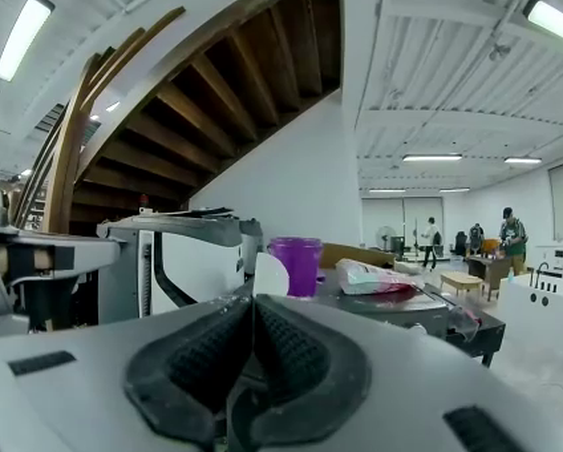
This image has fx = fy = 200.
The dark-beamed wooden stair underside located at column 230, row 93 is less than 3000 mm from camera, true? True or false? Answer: True
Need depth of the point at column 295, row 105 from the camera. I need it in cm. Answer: It's 176.6 cm away.
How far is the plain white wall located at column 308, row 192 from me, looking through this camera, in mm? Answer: Close to 1975 mm.
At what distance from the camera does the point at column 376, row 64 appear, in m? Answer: Around 1.305 m.
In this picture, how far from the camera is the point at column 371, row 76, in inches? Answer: It's about 57.4 in away.
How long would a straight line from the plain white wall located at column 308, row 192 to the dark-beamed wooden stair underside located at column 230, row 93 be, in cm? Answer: It comes to 115.5 cm.
